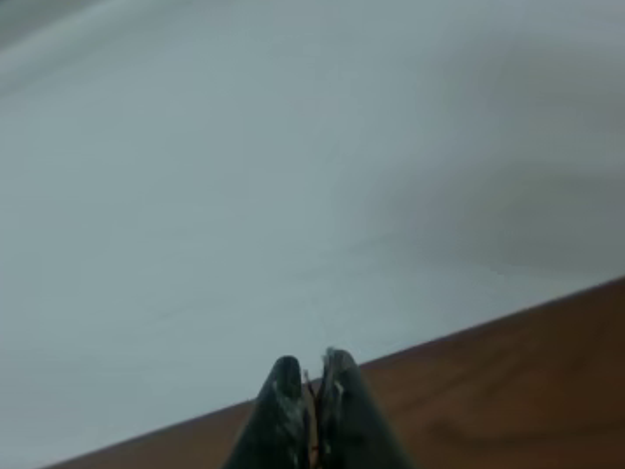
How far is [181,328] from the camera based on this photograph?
42.9 cm

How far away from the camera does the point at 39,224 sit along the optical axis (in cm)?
33.1

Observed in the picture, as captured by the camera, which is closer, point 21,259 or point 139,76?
point 139,76

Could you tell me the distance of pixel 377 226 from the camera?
379 mm

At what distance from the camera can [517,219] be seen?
396mm

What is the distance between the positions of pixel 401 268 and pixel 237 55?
0.208 meters

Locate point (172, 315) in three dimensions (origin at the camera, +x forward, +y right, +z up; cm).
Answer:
(41.6, -10.2, -5.9)

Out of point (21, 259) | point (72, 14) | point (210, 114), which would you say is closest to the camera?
point (72, 14)

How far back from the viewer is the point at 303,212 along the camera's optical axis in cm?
35.8

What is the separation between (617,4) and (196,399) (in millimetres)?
432

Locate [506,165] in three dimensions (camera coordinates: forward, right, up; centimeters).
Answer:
(35.6, 12.1, 4.3)

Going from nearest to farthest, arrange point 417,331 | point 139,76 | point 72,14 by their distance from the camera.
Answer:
point 72,14
point 139,76
point 417,331

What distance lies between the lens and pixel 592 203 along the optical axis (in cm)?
39.7

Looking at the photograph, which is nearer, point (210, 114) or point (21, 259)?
point (210, 114)

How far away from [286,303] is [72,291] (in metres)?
0.149

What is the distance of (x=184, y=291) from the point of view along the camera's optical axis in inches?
15.64

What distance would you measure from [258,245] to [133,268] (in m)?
0.083

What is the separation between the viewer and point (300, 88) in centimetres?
29.1

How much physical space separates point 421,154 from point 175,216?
152 mm

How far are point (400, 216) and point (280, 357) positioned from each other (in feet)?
0.572

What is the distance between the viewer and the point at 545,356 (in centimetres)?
45.8

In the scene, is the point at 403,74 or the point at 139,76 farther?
the point at 403,74

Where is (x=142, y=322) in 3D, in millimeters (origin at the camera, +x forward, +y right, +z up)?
(416, -124, -64)
